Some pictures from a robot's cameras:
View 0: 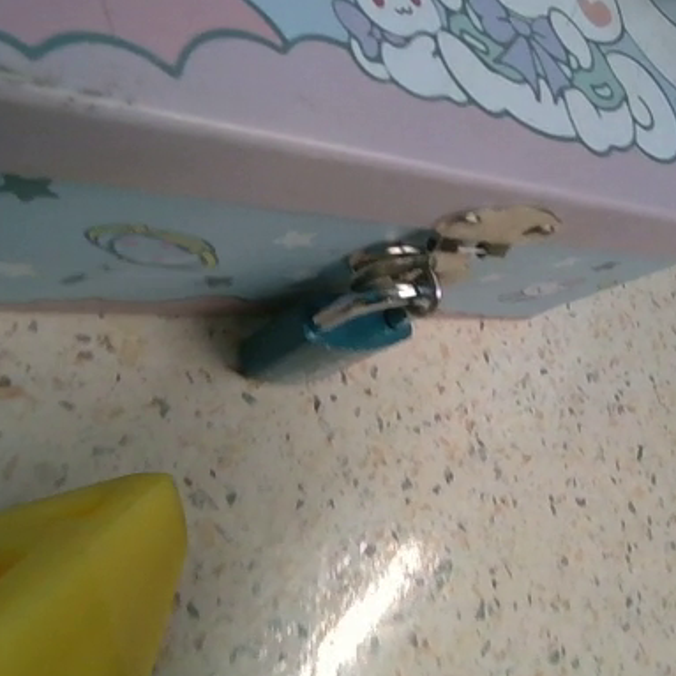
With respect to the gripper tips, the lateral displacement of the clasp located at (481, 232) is 0.6 cm to the right.
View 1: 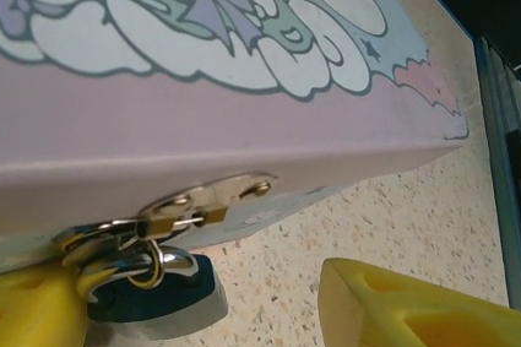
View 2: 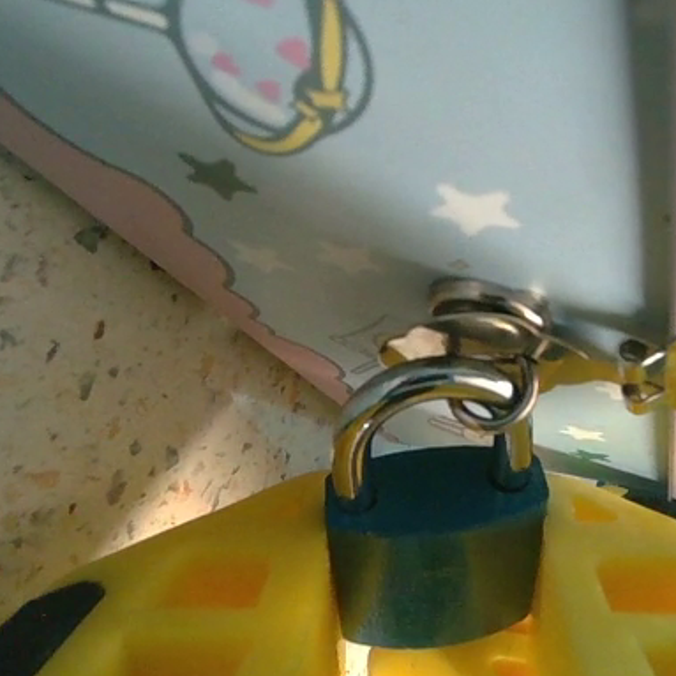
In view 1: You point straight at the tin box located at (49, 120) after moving 1.3 cm to the left and 5.3 cm up.
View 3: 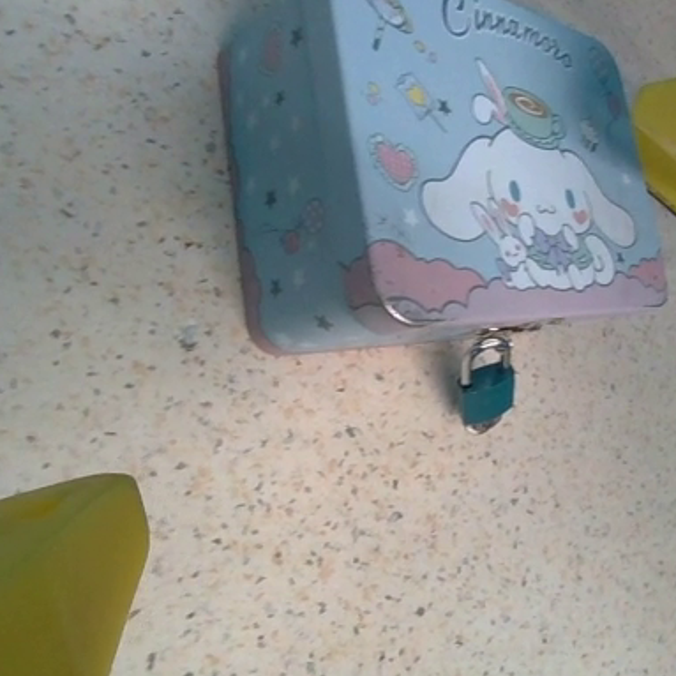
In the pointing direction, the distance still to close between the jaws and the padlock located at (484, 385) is 16.3 cm.
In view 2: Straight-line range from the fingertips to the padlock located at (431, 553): 2.3 cm.
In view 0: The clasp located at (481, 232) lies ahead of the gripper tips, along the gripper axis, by 2.9 cm.
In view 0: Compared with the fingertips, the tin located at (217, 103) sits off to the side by 2.1 cm to the left.
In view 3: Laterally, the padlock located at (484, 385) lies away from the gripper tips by 1.9 cm to the right.
